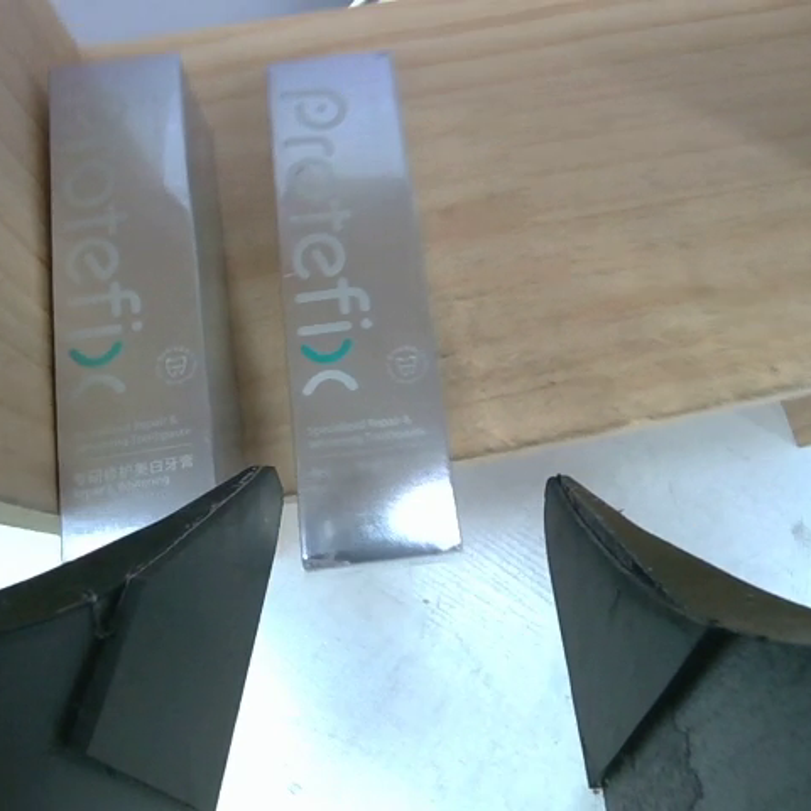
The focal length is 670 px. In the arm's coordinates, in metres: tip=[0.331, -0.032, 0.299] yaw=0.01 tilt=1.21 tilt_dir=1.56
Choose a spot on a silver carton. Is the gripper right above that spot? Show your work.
Silver carton: pixel (149, 418)
Where the gripper would land: (408, 515)
Offset right in the picture ≈ -0.074 m
Offset up in the picture ≈ 0.026 m
Picture right, in the arm's axes = (cos(yaw), sin(yaw)) = (cos(0.01), sin(0.01)) = (1.000, 0.010)
Picture up, in the arm's axes = (-sin(yaw), cos(yaw)) = (-0.010, 1.000)
Move = offset right × picture right + offset up × picture up = -0.074 × (1.000, 0.010) + 0.026 × (-0.010, 1.000) = (-0.074, 0.025) m
Goal = tip + move = (0.331, -0.032) + (-0.074, 0.025) = (0.257, -0.007) m
Length of the move = √((-0.074)² + 0.025²) = 0.078 m
Lined up (within 0.02 m)? 0.078 ≥ 0.02, so no
